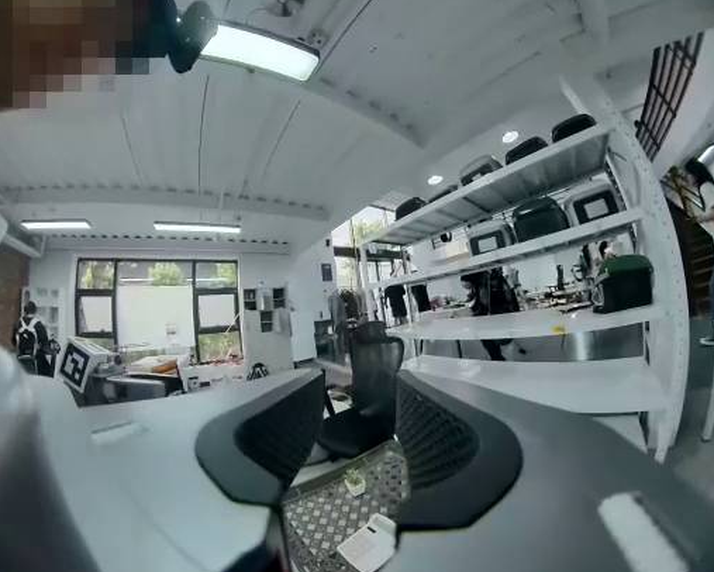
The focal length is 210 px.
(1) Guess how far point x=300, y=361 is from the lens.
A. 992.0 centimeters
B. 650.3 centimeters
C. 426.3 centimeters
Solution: C
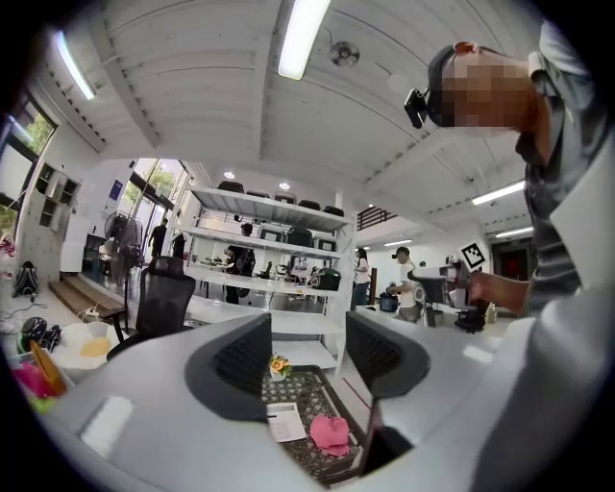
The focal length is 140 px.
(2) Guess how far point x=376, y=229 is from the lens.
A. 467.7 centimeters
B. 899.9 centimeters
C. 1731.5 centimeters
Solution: A
